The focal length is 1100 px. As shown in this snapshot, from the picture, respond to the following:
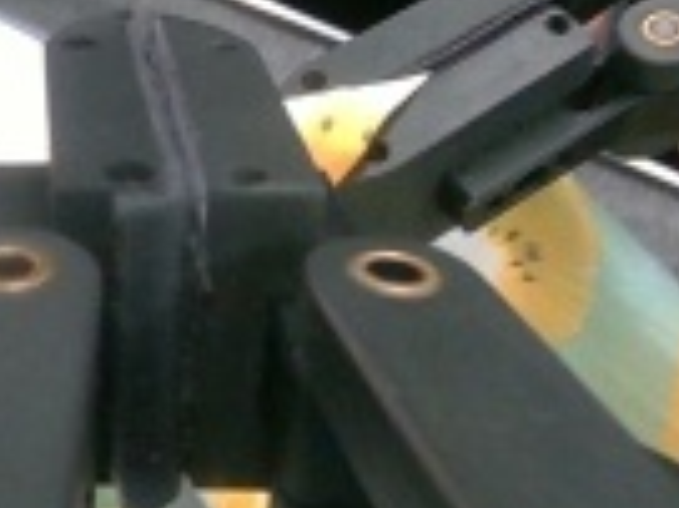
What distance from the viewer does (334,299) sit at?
8.3 centimetres

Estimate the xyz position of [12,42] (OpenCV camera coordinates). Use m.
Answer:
(-0.177, -0.116, 0.573)

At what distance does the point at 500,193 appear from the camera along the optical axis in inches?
6.33

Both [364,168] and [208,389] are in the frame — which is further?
[364,168]

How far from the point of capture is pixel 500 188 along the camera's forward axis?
15.9 cm

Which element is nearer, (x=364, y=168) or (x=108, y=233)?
(x=108, y=233)

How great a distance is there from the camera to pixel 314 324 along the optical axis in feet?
0.272

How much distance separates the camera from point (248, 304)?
9.4 centimetres

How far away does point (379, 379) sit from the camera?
0.075 m

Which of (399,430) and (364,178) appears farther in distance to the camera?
(364,178)

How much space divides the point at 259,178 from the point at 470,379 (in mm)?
28

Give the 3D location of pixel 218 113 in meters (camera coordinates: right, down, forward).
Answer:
(-0.012, -0.014, 0.105)

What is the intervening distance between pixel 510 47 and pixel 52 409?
110mm

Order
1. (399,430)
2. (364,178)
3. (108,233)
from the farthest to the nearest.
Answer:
(364,178) → (108,233) → (399,430)

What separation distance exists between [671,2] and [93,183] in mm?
101

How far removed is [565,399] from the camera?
0.075 metres

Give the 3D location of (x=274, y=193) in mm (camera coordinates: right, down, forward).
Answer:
(-6, -5, 93)

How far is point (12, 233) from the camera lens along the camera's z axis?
0.277 ft

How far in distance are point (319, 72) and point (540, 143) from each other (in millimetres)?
32

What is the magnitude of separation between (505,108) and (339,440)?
0.086 metres

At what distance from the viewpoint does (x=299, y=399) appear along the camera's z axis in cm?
8.8

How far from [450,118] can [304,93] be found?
2.0 cm

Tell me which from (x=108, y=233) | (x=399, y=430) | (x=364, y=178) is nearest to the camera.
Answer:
(x=399, y=430)
